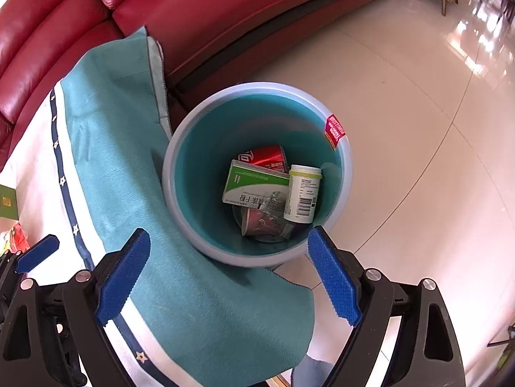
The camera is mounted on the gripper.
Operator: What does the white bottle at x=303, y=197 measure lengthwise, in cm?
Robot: ~8.9 cm
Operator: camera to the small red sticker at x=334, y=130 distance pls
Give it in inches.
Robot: ~9.4 in
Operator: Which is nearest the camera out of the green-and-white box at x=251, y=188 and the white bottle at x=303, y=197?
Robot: the white bottle
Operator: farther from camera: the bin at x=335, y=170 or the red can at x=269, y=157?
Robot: the red can
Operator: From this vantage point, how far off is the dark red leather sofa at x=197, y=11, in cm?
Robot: ~43.6 cm
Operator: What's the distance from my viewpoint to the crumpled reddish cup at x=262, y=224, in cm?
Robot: ~37.8 cm
